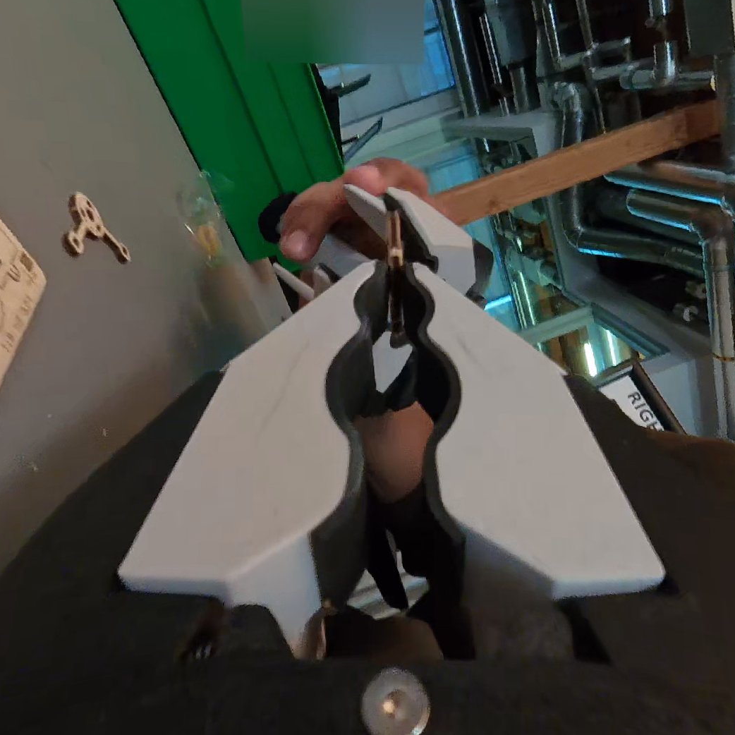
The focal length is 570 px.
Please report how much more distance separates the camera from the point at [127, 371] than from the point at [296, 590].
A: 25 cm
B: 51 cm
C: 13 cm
C
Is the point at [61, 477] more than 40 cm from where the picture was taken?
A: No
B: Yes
A
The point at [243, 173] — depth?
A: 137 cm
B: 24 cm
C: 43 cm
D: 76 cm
C
